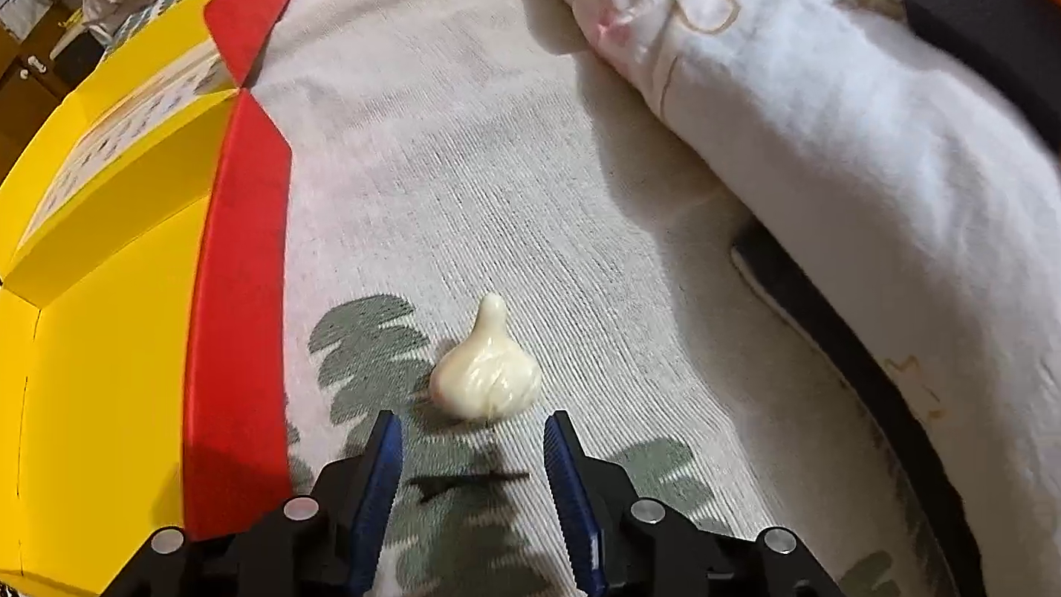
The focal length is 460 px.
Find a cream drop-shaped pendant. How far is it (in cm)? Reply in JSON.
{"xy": [488, 372], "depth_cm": 13.6}
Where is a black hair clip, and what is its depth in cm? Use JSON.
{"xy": [469, 481], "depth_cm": 15.2}
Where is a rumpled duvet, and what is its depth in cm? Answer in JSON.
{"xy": [811, 78], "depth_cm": 11.0}
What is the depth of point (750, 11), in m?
0.131
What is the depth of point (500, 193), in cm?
20.0
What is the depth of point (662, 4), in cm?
15.7
